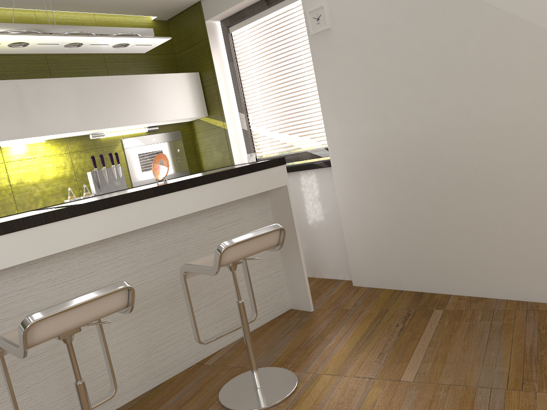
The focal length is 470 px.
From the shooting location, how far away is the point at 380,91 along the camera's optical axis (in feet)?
10.7

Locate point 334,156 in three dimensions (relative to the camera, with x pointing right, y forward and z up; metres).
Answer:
(0.47, 3.64, 0.37)

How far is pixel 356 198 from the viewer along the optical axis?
11.8 feet

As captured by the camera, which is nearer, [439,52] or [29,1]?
[439,52]

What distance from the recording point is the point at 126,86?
410cm

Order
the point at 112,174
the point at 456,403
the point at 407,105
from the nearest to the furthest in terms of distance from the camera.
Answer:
1. the point at 456,403
2. the point at 407,105
3. the point at 112,174

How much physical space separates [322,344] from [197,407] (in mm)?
839

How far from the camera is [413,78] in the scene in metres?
3.07

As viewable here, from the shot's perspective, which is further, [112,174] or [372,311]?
[112,174]

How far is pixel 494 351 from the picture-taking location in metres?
2.39

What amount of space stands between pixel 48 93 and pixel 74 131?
331 mm

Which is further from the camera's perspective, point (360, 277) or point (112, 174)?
point (112, 174)

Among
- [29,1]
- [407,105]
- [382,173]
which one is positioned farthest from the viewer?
[29,1]

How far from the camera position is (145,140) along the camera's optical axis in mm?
4556

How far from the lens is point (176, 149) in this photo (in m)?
4.80

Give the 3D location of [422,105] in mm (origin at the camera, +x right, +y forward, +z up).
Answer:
(965, 3061, 644)

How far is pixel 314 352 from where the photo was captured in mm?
2779

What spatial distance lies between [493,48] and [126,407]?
2858 millimetres

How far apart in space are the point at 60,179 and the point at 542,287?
3665 millimetres

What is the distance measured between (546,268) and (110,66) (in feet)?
12.6

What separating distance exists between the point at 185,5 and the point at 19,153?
79.3 inches

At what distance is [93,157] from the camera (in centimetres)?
405

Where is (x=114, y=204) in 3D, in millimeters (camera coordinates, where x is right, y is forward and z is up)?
(-804, 2398, 4)
